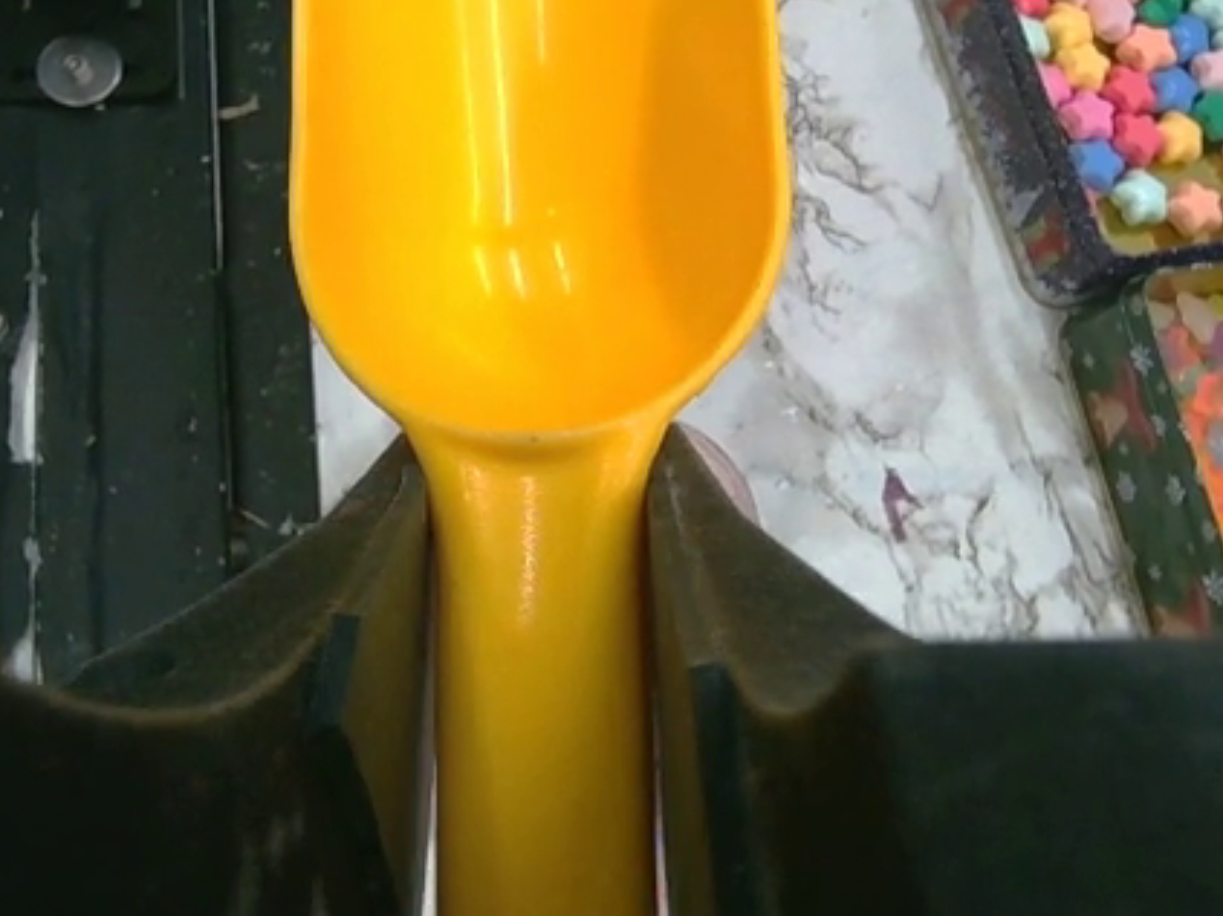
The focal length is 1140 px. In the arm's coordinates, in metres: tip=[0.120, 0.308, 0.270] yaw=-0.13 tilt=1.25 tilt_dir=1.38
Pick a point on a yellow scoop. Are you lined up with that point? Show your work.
Yellow scoop: pixel (542, 206)
Spot straight below the gripper: (554, 448)
Offset right in the picture ≈ -0.002 m
Offset up in the picture ≈ 0.031 m
Picture right, in the arm's axes = (cos(yaw), sin(yaw)) = (cos(-0.13), sin(-0.13)) = (0.992, -0.130)
Picture up, in the arm's axes = (-sin(yaw), cos(yaw)) = (0.130, 0.992)
Move = offset right × picture right + offset up × picture up = -0.002 × (0.992, -0.130) + 0.031 × (0.130, 0.992) = (0.002, 0.031) m
Goal = tip + move = (0.120, 0.308) + (0.002, 0.031) = (0.122, 0.339) m
Distance to move = √(0.002² + 0.031²) = 0.031 m
Lined up (within 0.02 m)? 0.031 ≥ 0.02, so no
